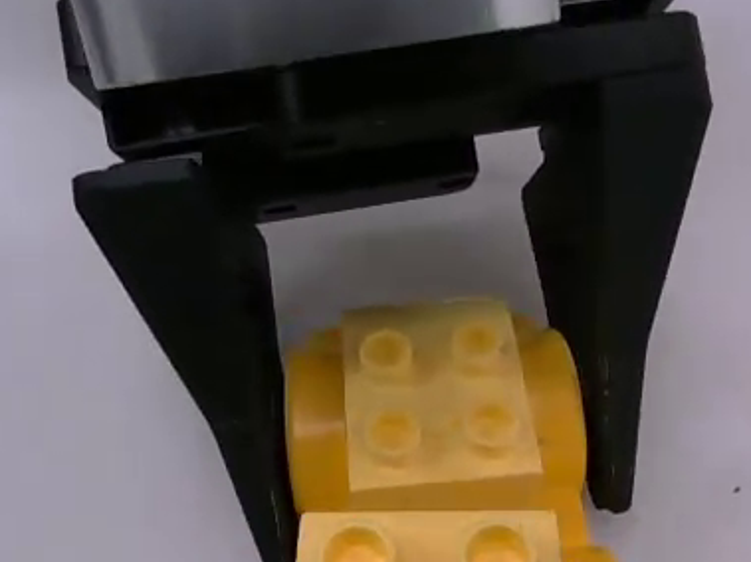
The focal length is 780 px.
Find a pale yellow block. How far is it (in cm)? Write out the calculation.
Position in the image: (434, 382)
Opposite edges: (344, 402), (527, 394)
Span in pixels = √((527 − 344)² + (402 − 394)²) = 183 px
Actual span ≈ 3.0 cm
Distance from the camera = focal length × actual span / span in pixels = 780 × 3.0 / 183 = 12.8 cm
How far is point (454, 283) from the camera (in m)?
0.200
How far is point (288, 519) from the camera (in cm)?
13.9
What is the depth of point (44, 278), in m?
0.202
